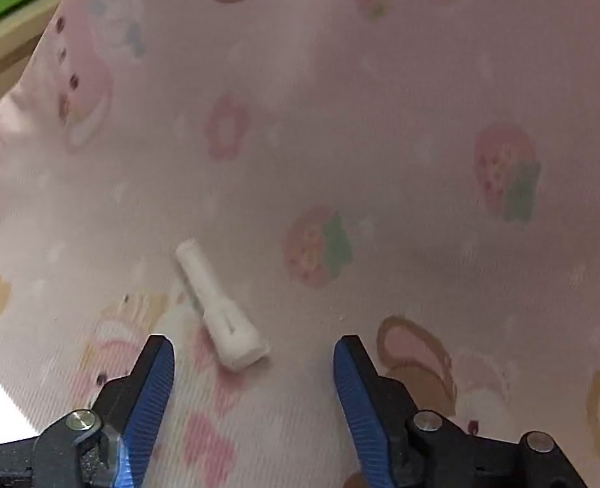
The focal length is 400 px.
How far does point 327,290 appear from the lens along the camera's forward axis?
14.6 cm

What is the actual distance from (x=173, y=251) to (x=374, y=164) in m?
0.085

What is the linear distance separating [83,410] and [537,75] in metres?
0.150

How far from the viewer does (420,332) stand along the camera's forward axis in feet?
0.448

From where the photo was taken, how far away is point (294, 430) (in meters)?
0.115

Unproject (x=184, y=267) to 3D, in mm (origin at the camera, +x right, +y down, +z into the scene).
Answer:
(-44, 9, 147)

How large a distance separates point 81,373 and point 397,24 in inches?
6.23

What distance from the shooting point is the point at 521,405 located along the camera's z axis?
12.0 cm

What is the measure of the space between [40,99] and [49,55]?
0.96 inches

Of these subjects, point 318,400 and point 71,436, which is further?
point 318,400

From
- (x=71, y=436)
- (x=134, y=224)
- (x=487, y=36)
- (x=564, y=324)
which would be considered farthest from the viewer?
(x=134, y=224)

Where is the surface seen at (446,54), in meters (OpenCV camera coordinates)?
(0.048, -0.059, 0.109)

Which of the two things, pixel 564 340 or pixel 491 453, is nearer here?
pixel 491 453

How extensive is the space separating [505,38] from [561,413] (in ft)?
0.432

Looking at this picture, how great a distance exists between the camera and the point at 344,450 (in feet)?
0.368

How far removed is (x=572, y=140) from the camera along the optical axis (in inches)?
3.87

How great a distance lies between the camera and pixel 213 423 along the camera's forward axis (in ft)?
0.377

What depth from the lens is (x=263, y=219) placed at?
0.159 metres

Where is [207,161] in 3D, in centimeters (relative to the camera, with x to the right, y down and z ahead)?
(-3.9, -3.5, 16.4)

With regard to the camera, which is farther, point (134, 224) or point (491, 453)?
point (134, 224)

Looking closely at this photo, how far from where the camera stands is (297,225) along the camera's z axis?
0.158 m

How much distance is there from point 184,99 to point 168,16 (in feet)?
0.126

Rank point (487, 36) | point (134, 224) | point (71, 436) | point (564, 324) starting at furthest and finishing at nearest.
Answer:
point (134, 224) → point (564, 324) → point (487, 36) → point (71, 436)
